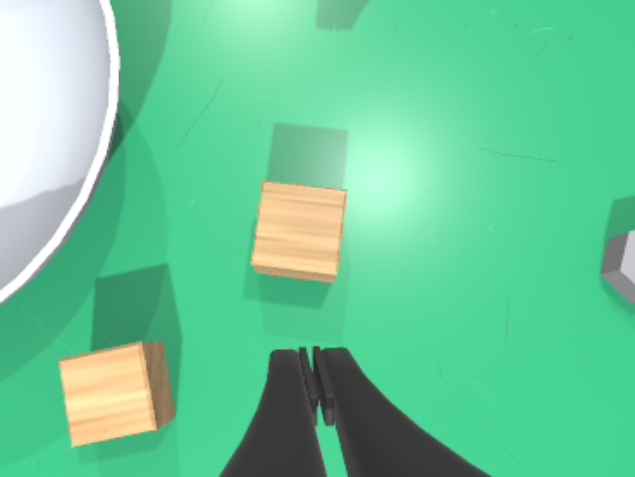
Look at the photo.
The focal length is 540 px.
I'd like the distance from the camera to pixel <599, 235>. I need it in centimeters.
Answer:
Around 22.4 centimeters
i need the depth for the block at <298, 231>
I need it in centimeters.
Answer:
Around 19.0 centimeters
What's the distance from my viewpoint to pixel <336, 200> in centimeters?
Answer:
Around 19.2 centimeters
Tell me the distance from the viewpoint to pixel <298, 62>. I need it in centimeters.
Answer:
Around 23.4 centimeters
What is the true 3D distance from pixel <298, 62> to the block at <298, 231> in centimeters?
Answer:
Around 8.4 centimeters
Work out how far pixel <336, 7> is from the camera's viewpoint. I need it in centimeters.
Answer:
Around 23.9 centimeters
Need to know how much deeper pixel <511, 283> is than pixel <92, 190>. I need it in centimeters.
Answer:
Around 5.1 centimeters
